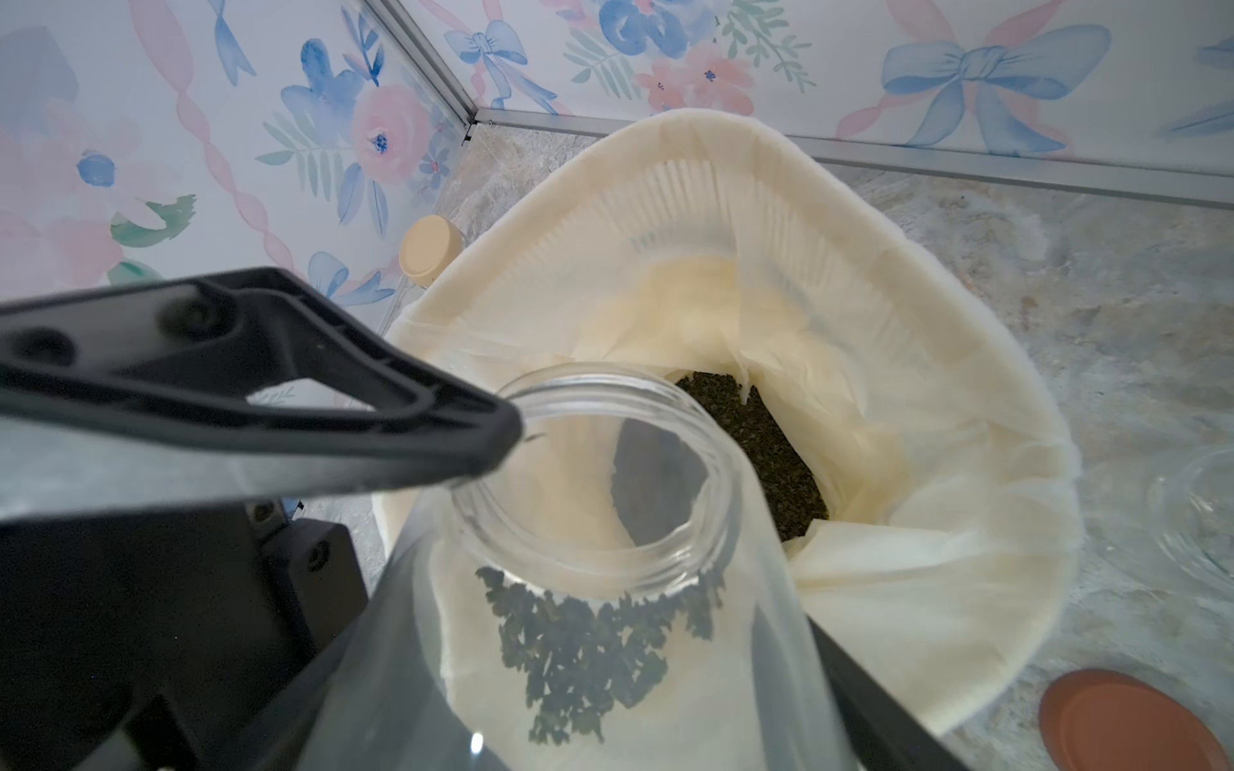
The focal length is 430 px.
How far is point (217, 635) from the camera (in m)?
0.102
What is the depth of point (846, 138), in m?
0.487
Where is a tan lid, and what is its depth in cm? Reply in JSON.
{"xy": [429, 252], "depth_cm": 52.4}
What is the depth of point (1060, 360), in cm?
36.1
